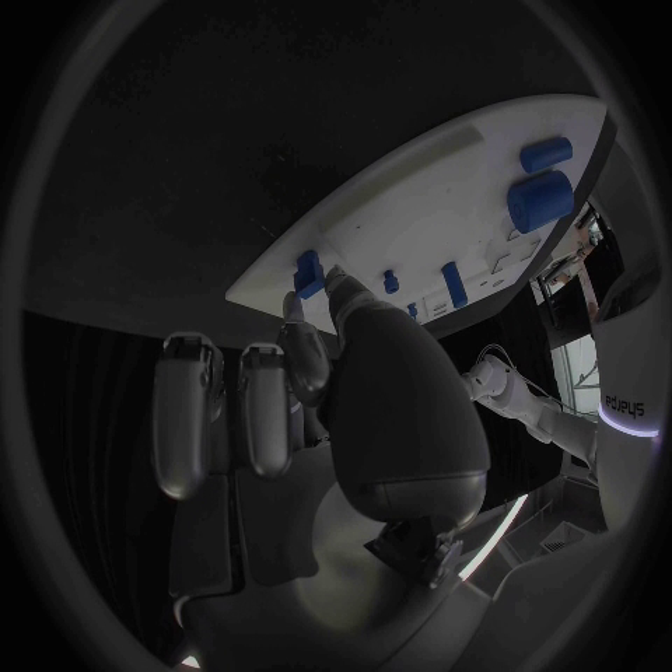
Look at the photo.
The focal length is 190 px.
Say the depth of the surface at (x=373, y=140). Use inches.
Around 3.1 inches
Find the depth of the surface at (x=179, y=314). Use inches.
Around 6.6 inches
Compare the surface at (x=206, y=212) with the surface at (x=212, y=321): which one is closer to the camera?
The surface at (x=206, y=212)
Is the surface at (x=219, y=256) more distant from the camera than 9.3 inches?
No
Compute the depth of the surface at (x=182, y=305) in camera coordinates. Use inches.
Around 6.2 inches
